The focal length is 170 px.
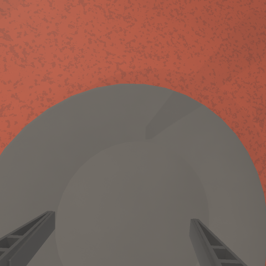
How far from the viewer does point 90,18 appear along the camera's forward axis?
19.9cm

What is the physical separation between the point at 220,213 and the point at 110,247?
0.118m

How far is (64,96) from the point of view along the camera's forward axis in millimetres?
183

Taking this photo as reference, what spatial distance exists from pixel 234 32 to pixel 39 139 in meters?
0.270

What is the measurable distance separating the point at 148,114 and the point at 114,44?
93 mm

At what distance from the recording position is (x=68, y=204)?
16.6cm

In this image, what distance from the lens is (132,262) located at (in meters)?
0.166

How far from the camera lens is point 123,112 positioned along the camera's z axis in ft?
0.575

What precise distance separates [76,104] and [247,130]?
7.98 inches

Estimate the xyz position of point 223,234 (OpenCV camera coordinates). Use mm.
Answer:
(96, 108, 176)

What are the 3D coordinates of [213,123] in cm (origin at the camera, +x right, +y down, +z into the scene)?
(8.7, -1.1, 18.0)

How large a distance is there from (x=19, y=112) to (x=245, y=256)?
0.269m

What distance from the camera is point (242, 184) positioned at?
0.585 ft

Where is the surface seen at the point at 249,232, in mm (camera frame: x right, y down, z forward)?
(122, 104, 172)

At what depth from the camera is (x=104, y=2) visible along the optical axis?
20.4 cm

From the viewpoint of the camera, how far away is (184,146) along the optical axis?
185 millimetres

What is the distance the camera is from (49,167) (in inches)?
6.40
